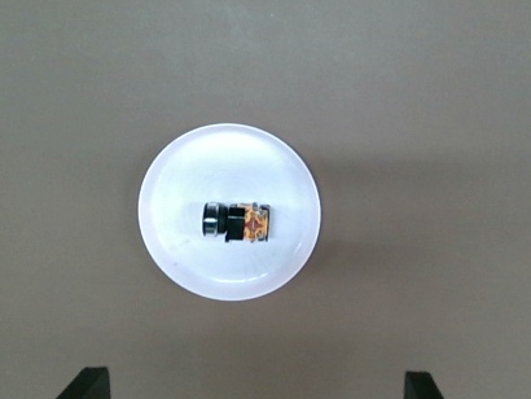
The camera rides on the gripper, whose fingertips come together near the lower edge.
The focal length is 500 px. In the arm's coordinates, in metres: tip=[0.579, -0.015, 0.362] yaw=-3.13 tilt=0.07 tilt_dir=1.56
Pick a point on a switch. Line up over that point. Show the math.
Switch: at (240, 222)
Going straight down, the gripper lands at: (280, 193)
Offset right in the image ≈ -0.040 m
Offset up in the image ≈ -0.024 m
Image right, in the arm's axes = (cos(yaw), sin(yaw)) = (cos(-3.13), sin(-3.13)) = (-1.000, -0.012)
Image up, in the arm's axes = (-sin(yaw), cos(yaw)) = (0.012, -1.000)
Move = offset right · image right + offset up · image up = -0.040 · (-1.000, -0.012) + (-0.024) · (0.012, -1.000) = (0.040, 0.024) m
Target = tip + move = (0.579, -0.015) + (0.040, 0.024) = (0.619, 0.009) m
Length of the move = √(0.040² + 0.024²) = 0.047 m
Lined up already (within 0.02 m)? 0.047 ≥ 0.02, so no
